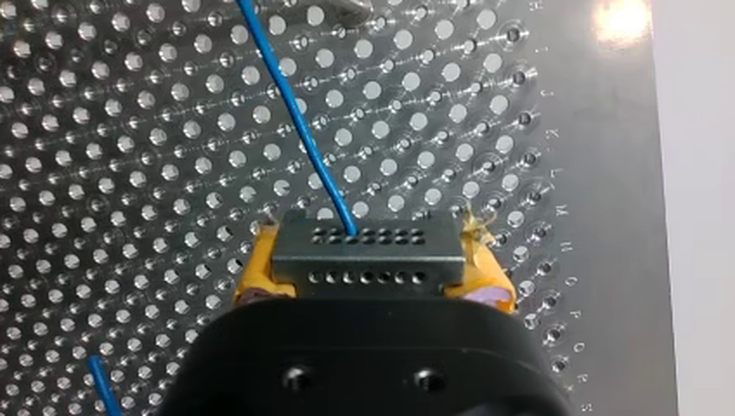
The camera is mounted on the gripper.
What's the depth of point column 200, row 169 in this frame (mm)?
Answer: 290
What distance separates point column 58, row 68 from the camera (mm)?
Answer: 282
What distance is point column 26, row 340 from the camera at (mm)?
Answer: 339
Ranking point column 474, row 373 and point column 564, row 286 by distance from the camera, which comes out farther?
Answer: point column 564, row 286
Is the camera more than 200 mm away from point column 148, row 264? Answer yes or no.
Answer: Yes.
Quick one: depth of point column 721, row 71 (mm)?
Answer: 251
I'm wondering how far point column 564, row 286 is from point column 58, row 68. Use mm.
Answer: 299
